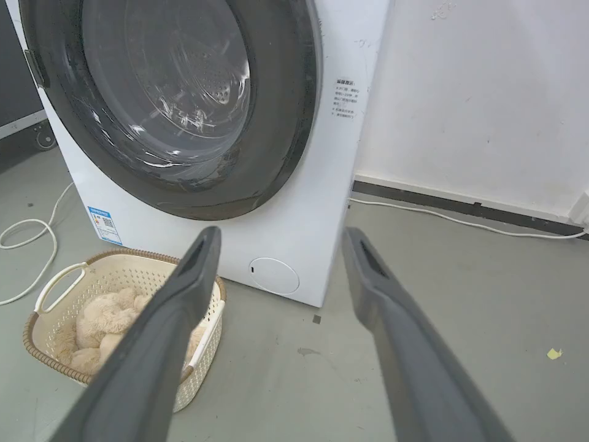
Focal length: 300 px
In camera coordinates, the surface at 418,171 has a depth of 98 cm.
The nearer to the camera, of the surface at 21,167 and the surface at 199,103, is the surface at 199,103.
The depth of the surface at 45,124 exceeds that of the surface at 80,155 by 56 cm.
